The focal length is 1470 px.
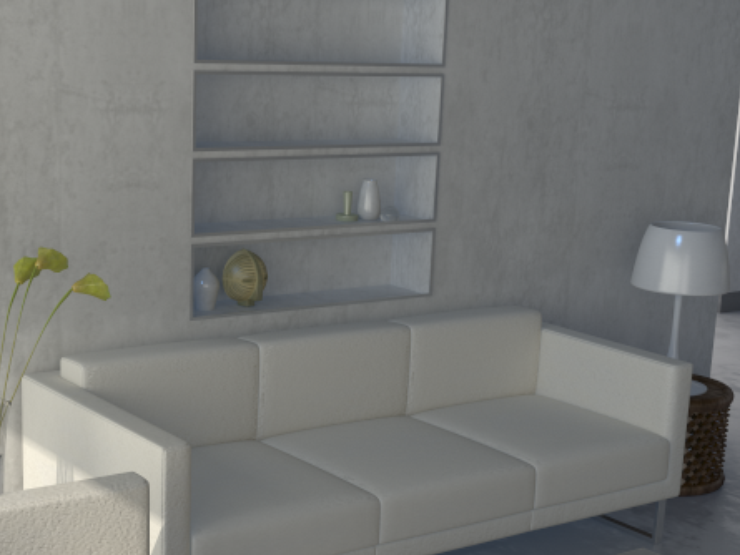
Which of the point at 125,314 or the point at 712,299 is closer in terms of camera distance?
the point at 125,314

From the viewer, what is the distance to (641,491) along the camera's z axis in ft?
14.9

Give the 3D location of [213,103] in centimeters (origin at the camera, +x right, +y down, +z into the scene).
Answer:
(-48, -53, 460)

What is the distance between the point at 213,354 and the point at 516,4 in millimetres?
1657

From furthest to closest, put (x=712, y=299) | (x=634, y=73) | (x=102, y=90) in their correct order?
(x=712, y=299)
(x=634, y=73)
(x=102, y=90)

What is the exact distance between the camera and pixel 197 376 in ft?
13.7

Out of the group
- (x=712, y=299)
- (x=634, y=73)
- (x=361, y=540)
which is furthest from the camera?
(x=712, y=299)

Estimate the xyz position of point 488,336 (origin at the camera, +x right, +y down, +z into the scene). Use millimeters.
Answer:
(388, 195, 4840)

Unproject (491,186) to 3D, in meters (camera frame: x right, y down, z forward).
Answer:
(0.41, -0.31, 5.06)

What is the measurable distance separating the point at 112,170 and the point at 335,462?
1.03 meters

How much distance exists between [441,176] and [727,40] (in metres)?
1.45

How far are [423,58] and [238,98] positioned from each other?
0.66 m

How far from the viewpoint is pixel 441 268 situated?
16.4 ft

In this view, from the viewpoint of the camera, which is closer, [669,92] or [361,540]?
[361,540]

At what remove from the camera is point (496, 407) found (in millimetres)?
4761

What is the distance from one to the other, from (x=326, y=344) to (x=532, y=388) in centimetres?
91

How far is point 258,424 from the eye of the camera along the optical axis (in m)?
4.36

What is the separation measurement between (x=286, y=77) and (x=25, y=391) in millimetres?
1350

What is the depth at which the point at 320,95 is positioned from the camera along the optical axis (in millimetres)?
4833

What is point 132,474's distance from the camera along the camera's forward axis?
3266mm

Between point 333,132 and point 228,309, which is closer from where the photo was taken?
point 228,309

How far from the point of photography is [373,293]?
4969 mm

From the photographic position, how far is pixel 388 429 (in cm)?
446
